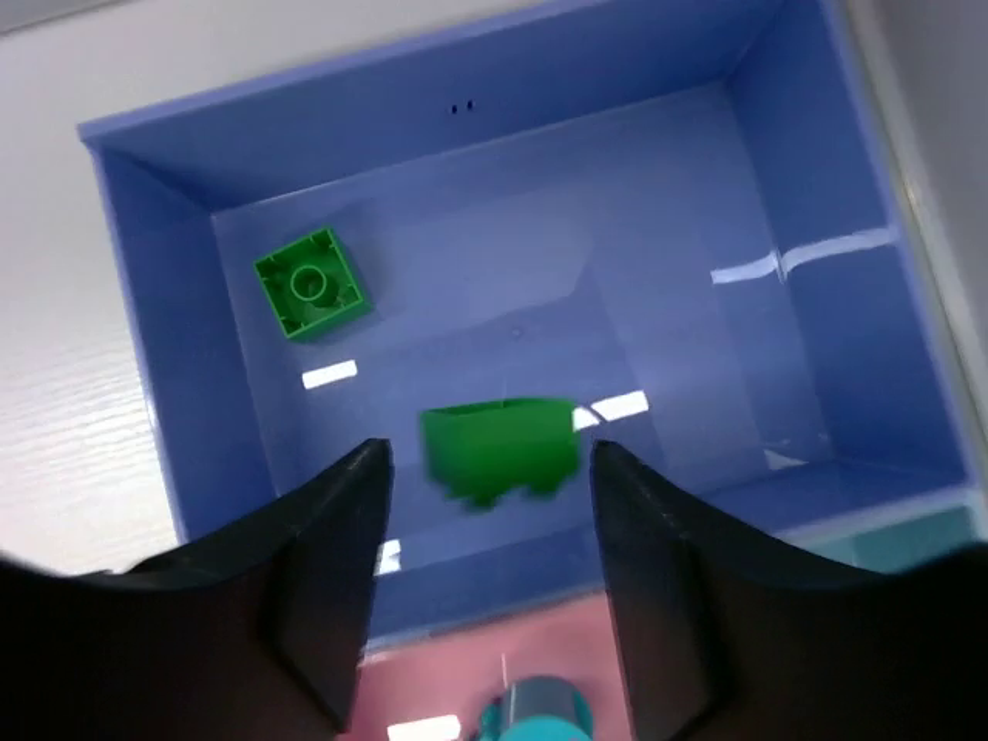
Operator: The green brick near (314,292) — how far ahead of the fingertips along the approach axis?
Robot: approximately 3.5 in
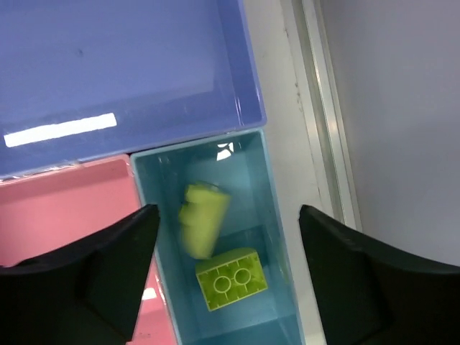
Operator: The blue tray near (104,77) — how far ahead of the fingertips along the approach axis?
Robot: approximately 4.1 in
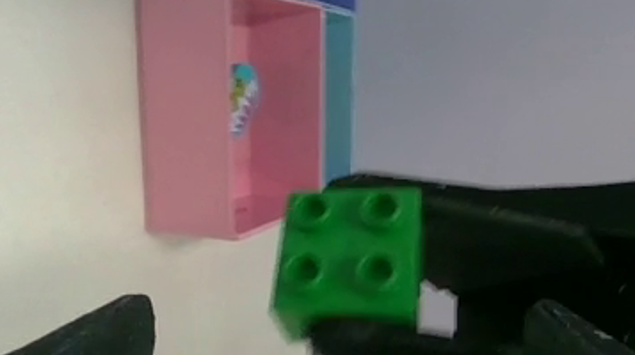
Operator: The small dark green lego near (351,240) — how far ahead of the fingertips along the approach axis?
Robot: approximately 0.6 in
